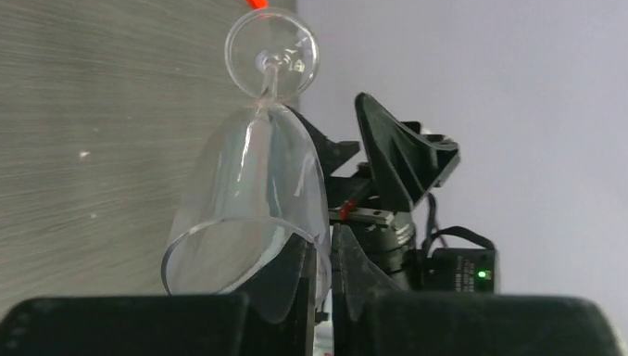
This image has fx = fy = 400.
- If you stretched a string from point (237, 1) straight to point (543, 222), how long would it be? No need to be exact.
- Roughly 0.68 m.
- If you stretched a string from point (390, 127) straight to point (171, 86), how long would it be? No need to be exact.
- Roughly 0.34 m.
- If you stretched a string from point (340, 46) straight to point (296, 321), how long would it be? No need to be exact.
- Roughly 0.82 m.
